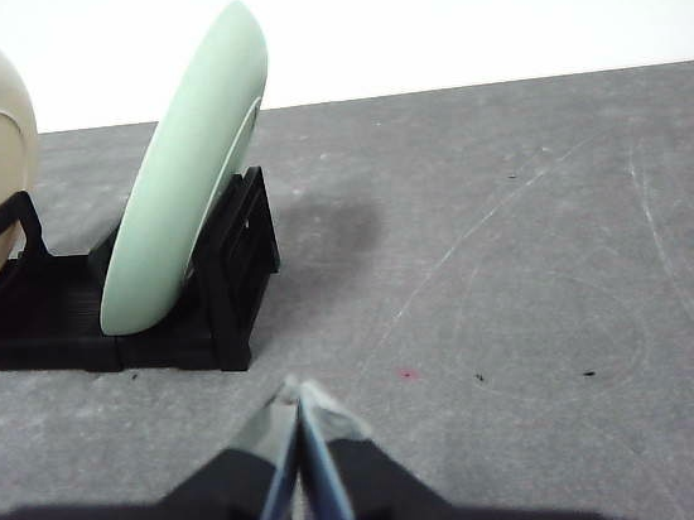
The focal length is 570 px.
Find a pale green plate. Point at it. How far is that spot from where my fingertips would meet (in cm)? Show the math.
Where the fingertips would meet: at (299, 395), depth ~ 13.4 cm
Pale green plate: at (202, 136), depth ~ 24.5 cm
Ahead = object depth - fingertip depth = 24.5 - 13.4 = 11.1 cm
Right of the fingertips ~ -4.2 cm
Down from the fingertips ~ -9.0 cm
Distance = sqrt(ahead**2 + right**2 + down**2) = sqrt(11.1**2 + (-4.2)**2 + (-9.0)**2) = 14.9 cm
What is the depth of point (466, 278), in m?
0.37
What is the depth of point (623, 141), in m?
0.50
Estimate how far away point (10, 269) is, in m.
0.41
